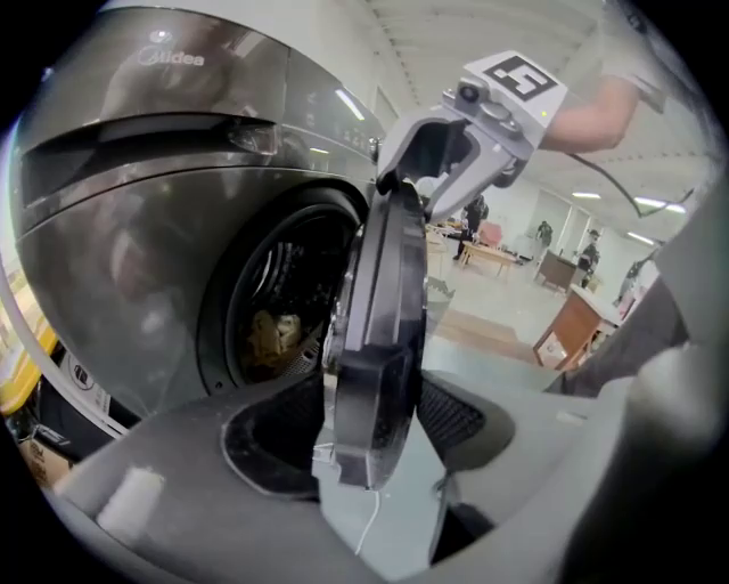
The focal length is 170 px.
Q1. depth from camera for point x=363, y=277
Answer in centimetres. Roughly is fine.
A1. roughly 9 centimetres

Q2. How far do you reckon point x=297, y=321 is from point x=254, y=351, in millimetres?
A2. roughly 174 millimetres

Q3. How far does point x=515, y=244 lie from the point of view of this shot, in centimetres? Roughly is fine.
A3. roughly 402 centimetres

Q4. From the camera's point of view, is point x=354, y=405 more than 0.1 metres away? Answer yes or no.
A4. no

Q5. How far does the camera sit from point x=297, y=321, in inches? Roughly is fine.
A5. roughly 22 inches

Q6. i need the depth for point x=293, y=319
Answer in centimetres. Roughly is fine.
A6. roughly 55 centimetres

